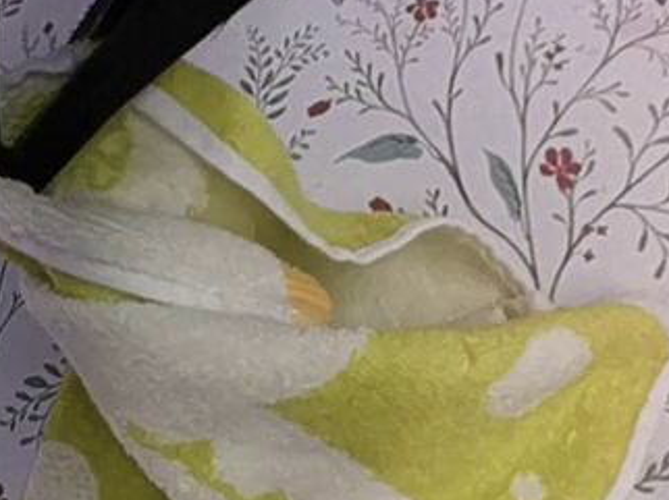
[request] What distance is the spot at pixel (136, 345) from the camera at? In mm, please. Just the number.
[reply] 135
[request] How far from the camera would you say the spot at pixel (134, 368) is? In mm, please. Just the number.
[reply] 136
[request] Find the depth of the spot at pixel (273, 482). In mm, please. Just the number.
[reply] 157
